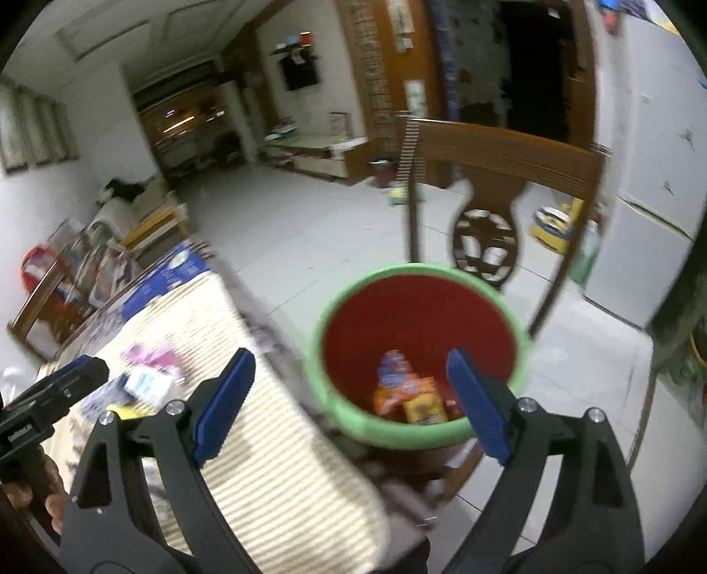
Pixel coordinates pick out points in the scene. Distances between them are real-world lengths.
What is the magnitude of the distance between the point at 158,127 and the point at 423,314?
5589 millimetres

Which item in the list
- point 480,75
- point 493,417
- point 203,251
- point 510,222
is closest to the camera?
point 493,417

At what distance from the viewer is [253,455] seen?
248 millimetres

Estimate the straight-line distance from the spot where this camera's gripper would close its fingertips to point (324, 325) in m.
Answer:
0.19

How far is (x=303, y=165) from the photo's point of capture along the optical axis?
295.5 cm

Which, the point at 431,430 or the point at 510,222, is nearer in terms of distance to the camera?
the point at 431,430

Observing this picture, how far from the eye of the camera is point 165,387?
0.965 ft

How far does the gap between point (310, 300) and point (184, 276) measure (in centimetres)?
96.2

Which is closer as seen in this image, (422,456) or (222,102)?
(422,456)

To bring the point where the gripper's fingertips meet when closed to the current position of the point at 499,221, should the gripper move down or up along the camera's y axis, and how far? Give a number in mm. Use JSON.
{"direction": "up", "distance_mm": 144}

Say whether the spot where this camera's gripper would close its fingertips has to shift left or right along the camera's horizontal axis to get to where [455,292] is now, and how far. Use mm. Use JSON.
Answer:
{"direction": "right", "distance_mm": 139}

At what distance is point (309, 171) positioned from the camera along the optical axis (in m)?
2.94

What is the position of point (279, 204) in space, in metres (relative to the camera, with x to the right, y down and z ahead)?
(-0.709, -0.727, 2.577)

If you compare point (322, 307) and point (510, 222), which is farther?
point (322, 307)

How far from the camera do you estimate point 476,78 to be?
1890 millimetres

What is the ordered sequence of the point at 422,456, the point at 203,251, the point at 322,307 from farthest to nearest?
the point at 322,307 > the point at 203,251 > the point at 422,456

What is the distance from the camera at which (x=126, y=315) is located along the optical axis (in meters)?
0.49

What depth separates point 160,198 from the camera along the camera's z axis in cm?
261.0

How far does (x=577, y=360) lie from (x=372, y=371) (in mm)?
1111

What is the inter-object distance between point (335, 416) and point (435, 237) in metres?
1.62

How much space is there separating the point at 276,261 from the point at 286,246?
179 millimetres

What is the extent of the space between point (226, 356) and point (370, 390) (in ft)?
0.71

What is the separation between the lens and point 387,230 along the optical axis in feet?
6.10

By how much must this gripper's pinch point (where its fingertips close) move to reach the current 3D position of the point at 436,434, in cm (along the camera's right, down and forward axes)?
(6.4, 8.3, 4.6)

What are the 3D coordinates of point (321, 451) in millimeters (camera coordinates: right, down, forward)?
(-31, 181, 240)

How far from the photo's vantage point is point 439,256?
1553 mm

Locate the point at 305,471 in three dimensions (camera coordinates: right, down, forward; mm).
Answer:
(-47, 201, 227)
